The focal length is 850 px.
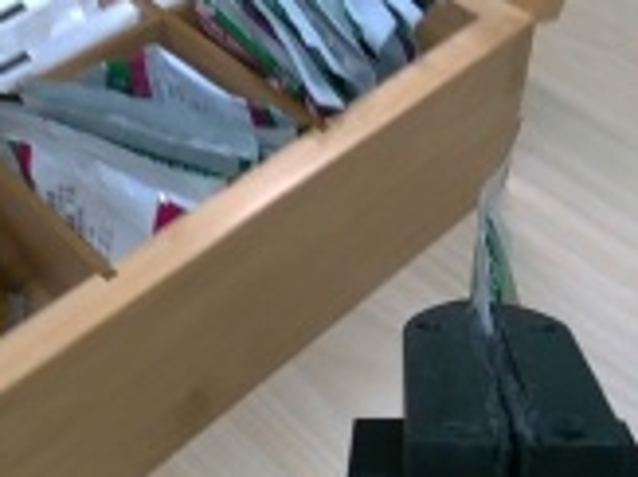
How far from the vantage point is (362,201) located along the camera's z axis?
0.251 metres

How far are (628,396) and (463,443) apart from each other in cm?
20.7

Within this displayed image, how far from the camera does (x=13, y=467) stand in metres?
0.205

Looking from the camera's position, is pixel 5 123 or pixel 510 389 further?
pixel 5 123

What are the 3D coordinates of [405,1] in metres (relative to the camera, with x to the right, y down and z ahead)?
(0.026, -0.068, 0.251)

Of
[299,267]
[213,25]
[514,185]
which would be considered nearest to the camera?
[299,267]

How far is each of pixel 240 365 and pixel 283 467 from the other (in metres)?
0.033

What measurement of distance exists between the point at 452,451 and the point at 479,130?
21.6 cm

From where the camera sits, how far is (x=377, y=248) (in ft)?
0.903

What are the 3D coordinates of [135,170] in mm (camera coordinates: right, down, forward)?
(-47, -17, 230)

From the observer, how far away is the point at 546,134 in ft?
1.106

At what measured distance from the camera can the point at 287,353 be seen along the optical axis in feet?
0.890

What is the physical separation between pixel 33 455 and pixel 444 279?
0.479 ft

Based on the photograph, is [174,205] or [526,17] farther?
[526,17]

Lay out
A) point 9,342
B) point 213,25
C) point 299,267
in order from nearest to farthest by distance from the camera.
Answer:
point 9,342 → point 299,267 → point 213,25

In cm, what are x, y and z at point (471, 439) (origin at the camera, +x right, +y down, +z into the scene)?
(1.4, 1.8, 7.5)

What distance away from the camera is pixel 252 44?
255 millimetres

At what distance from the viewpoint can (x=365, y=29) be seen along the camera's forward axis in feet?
0.816

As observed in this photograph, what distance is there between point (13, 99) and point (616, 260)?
199 mm

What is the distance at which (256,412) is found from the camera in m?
0.264

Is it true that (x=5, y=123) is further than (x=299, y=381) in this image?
No

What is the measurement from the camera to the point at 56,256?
0.767 feet

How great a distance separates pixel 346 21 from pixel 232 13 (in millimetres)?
34
